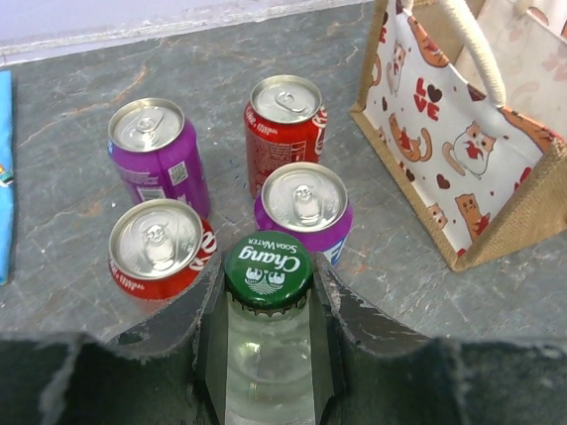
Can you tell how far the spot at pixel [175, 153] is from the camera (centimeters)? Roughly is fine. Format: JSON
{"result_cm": 27}
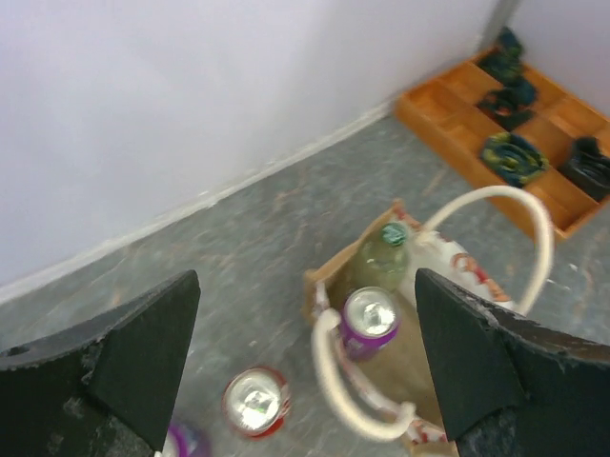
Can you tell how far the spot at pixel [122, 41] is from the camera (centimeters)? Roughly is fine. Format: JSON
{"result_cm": 34}
